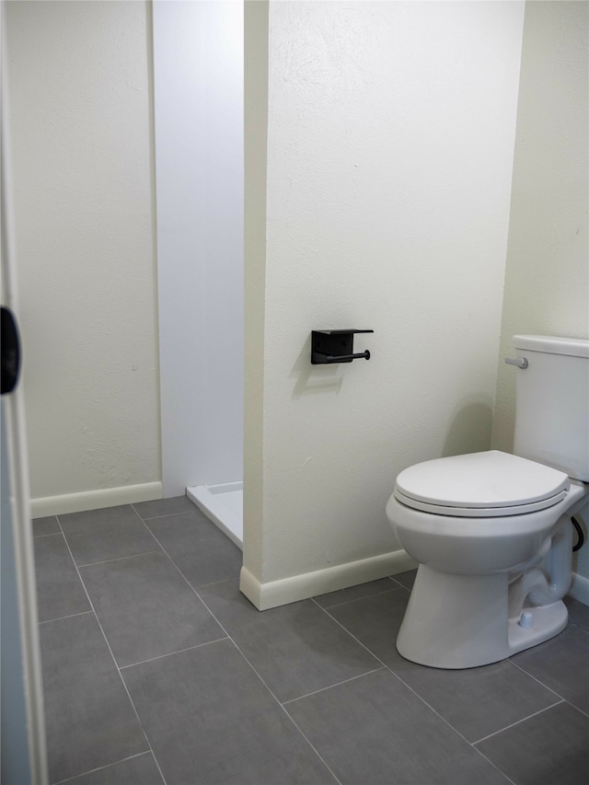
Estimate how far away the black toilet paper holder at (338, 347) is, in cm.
176.8
